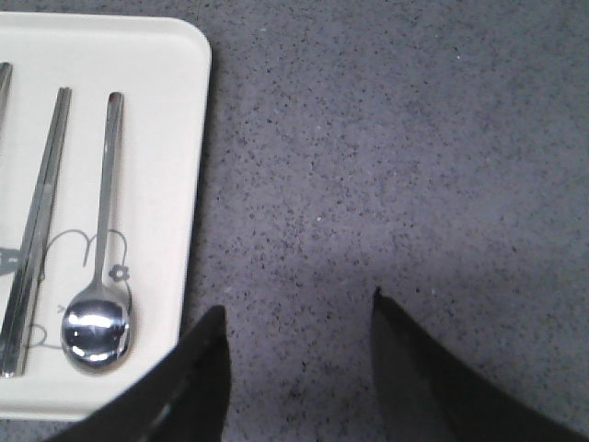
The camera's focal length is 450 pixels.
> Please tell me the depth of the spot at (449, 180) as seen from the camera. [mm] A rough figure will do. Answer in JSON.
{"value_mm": 297}
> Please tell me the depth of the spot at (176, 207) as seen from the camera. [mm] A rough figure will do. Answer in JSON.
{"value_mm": 284}
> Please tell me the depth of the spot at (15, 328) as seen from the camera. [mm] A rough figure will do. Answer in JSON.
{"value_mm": 253}
